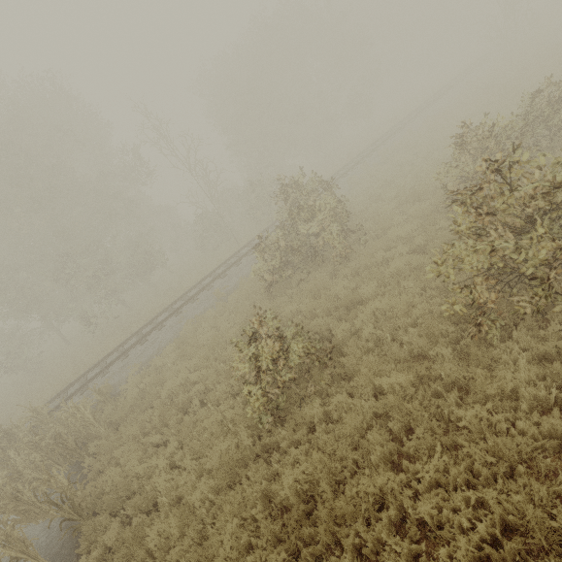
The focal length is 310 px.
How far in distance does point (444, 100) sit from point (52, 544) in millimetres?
34604

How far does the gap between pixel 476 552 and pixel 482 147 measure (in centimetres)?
976

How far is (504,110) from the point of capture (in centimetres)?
1621

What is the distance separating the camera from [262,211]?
22958mm

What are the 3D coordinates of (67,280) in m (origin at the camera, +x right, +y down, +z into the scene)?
(-12.96, -0.03, 18.81)

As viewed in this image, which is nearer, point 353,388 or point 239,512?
point 239,512

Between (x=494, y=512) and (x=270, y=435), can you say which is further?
(x=270, y=435)

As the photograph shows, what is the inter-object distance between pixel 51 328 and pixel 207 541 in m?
25.3

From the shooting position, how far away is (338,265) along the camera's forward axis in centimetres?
1132

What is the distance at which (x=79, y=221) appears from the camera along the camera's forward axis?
21579 millimetres

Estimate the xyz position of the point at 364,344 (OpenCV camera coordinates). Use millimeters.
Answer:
(1955, 1485, 7231)

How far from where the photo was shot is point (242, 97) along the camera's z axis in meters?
28.2

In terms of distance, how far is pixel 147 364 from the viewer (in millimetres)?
13201

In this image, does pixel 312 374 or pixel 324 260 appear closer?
pixel 312 374

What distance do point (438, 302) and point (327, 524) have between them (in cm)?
519

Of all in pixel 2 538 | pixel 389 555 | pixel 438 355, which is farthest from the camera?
pixel 2 538

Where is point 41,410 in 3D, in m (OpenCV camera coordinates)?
(-9.01, 4.87, 11.51)

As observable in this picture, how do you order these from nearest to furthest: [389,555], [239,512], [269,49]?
[389,555] → [239,512] → [269,49]

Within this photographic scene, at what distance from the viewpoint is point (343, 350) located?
24.6 feet

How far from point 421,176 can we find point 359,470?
13.5m
